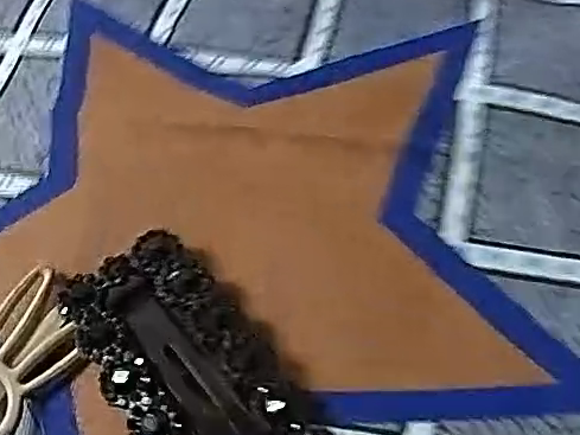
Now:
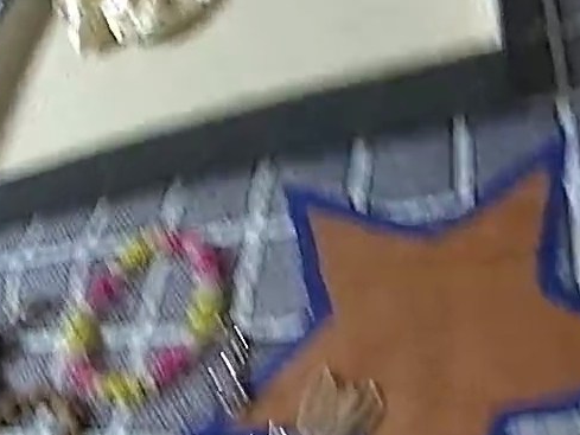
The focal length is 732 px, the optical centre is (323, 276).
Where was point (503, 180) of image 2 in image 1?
[372, 55]
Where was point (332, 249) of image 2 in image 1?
[105, 89]
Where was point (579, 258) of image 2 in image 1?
[455, 193]
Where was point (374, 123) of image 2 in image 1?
out of view
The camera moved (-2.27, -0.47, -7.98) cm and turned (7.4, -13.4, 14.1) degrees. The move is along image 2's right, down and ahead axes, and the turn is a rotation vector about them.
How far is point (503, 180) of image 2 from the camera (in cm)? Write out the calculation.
Same point in image 1: (372, 55)
Lens distortion: too large to triangulate
Estimated depth ~ 25.0 cm
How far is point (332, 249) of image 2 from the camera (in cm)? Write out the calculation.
Same point in image 1: (105, 89)
Lens distortion: too large to triangulate
Estimated depth ~ 26.0 cm
